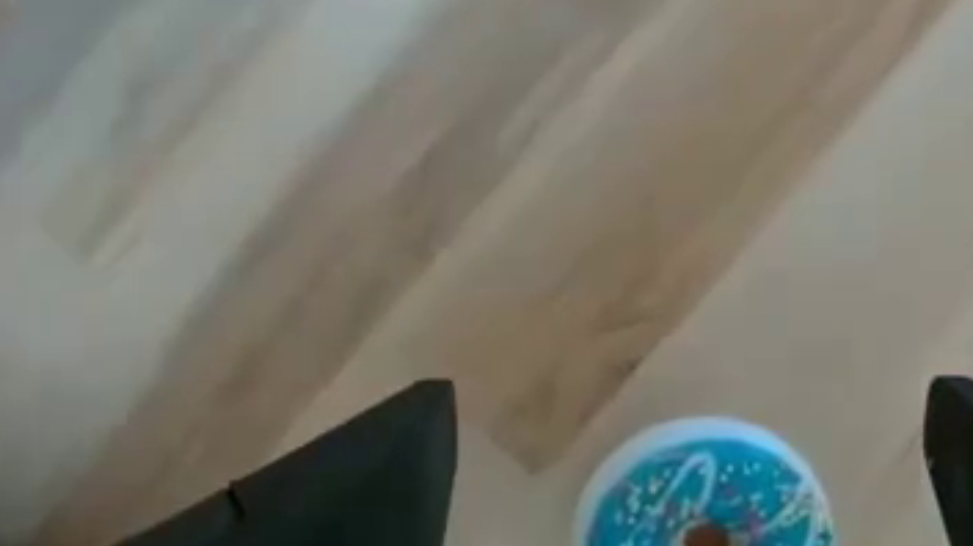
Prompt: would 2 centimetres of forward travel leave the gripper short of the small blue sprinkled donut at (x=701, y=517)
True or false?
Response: true

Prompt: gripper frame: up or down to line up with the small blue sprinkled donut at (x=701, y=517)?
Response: down

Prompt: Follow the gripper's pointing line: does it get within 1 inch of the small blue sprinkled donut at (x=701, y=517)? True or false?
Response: false

